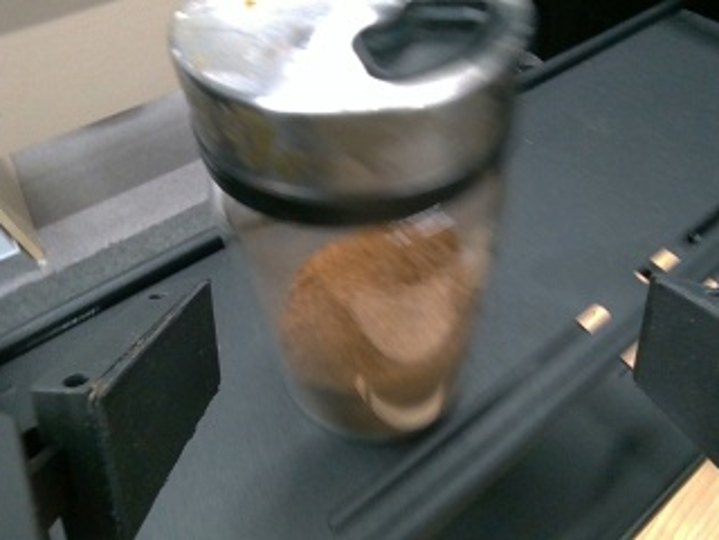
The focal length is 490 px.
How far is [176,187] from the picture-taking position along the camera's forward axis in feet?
5.34

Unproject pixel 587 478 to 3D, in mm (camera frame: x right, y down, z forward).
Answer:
(187, 170, 392)

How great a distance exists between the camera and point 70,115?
1450 millimetres

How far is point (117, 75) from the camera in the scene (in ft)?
4.78

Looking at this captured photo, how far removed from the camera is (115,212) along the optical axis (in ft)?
5.12

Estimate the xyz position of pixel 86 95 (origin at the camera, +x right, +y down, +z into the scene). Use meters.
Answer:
(-0.797, -0.509, 1.440)

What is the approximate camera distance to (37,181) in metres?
1.68

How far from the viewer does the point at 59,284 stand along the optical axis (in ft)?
4.57

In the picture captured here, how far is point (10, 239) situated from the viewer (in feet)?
4.82

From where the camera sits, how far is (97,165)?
171.7 centimetres

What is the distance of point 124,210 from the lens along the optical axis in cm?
156.9

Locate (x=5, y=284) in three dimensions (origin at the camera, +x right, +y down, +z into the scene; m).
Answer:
(-1.005, 0.042, 1.404)
